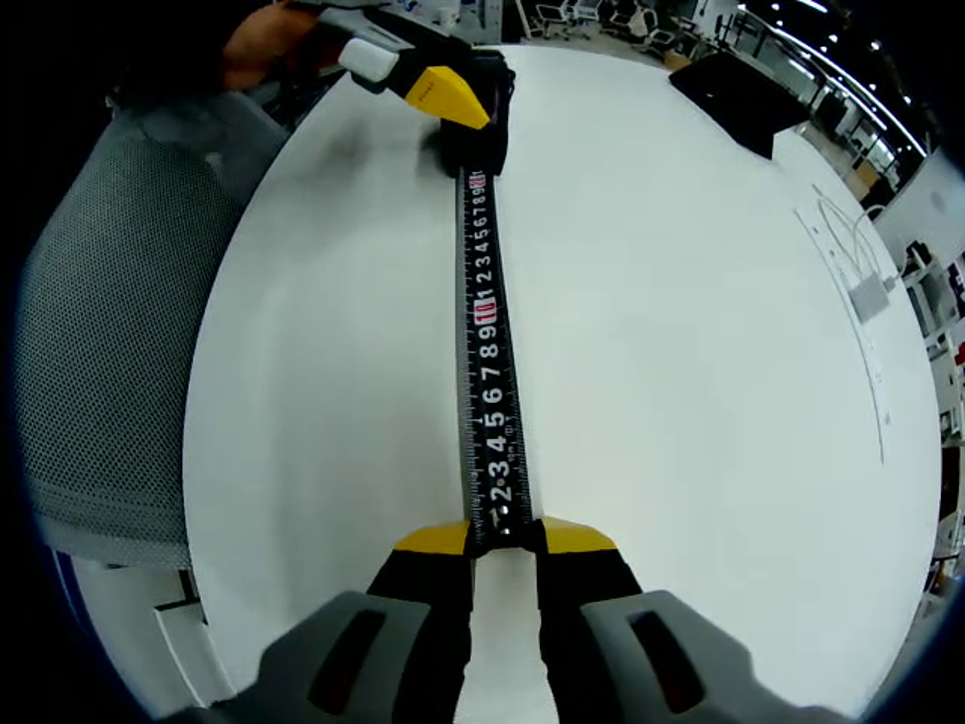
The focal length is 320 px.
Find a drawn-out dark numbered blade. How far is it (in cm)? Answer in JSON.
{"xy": [493, 453], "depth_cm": 12.1}
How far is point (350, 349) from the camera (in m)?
0.15
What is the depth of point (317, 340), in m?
0.15
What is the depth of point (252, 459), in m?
0.13
